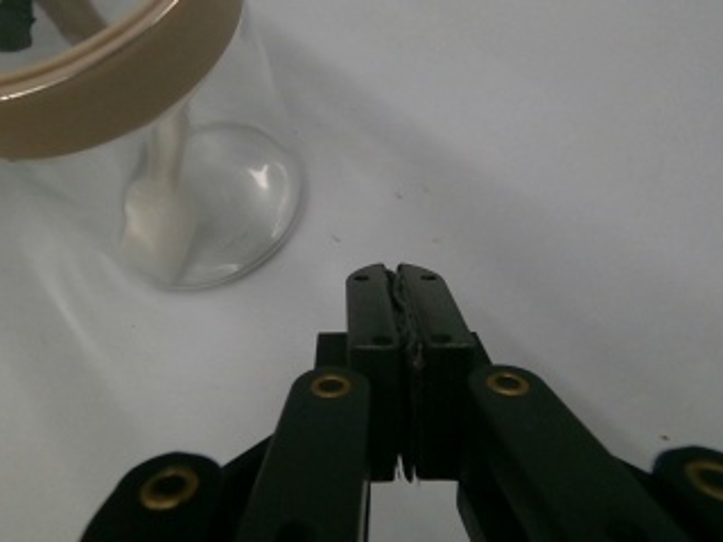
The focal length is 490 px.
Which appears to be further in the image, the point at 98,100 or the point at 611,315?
the point at 611,315

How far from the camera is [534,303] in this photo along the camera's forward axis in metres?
0.157

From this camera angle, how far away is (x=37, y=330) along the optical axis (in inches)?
6.71

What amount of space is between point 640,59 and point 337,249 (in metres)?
0.141

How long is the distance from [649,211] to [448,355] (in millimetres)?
128

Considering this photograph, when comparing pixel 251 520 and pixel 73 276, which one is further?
pixel 73 276

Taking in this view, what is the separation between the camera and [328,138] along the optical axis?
0.192m

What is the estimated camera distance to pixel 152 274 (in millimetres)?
175

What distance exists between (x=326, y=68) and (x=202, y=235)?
9.0 centimetres

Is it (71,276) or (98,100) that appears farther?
(71,276)

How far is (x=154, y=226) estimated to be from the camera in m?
0.183

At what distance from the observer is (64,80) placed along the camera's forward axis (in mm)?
106

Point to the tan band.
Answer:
[84, 86]

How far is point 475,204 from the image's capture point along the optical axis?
0.174 m

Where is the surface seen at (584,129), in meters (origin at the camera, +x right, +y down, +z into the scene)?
(0.082, -0.052, 0.182)

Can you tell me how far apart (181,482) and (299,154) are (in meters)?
0.152

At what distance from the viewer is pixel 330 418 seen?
2.45 inches

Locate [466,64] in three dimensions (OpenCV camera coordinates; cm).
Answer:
(4.3, -8.4, 20.1)
